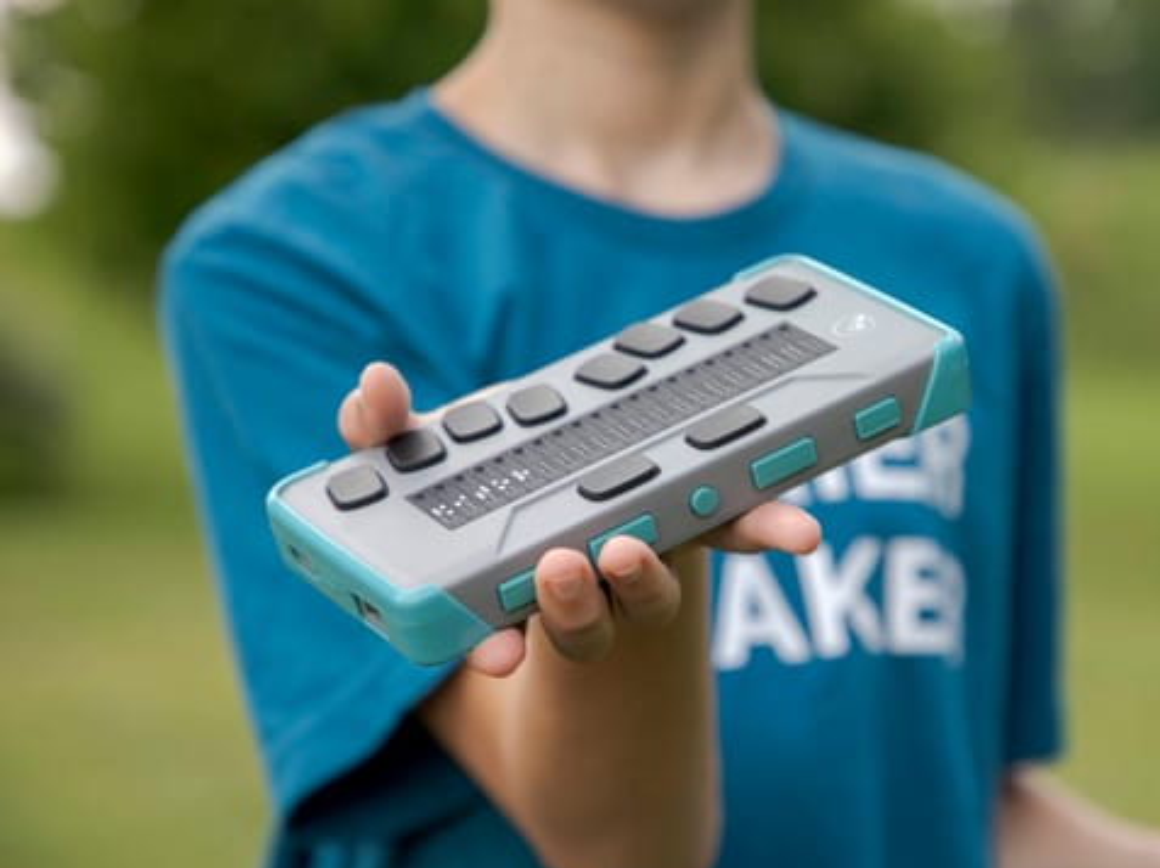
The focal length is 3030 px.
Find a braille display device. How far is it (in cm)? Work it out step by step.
Pixel: (614, 451)
Edges: (302, 572), (939, 324)
Apparent size = √((939 - 302)² + (572 - 324)²) = 684 px
True size ≈ 16.0 cm
Distance = focal length × true size / apparent size = 3030 × 16.0 / 684 = 70.9 cm
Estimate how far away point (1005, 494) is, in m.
0.929
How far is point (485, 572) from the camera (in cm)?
67.0
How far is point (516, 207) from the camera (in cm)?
86.5
